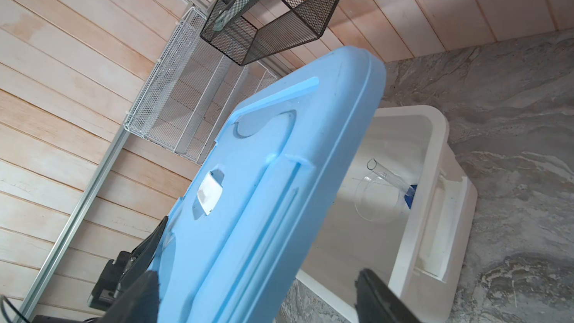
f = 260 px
### right of the claw: the white tub near column 412, row 250?
Yes.

### how much further forward from the fingertips to the white tub near column 412, row 250
[m] Use a full sentence.
Projected onto the approach axis, the distance from the fingertips to the white tub near column 412, row 250 comes to 0.109 meters.

